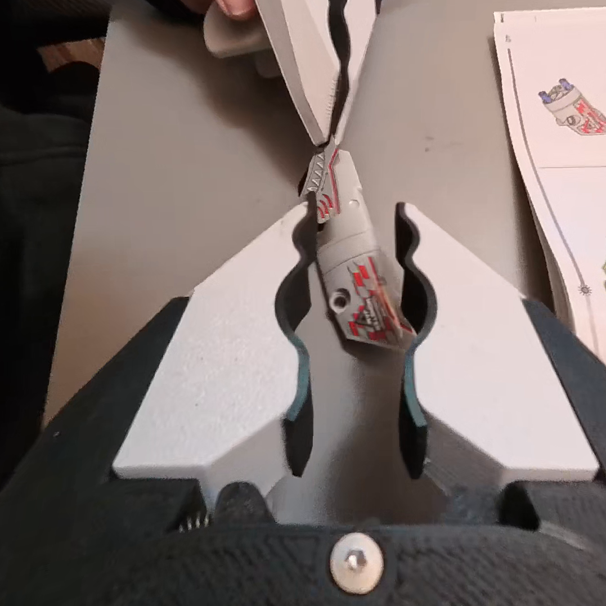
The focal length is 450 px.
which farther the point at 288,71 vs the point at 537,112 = the point at 537,112
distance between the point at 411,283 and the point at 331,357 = 69 mm
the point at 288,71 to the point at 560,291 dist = 118 mm
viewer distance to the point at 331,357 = 165 mm
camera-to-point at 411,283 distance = 101 mm
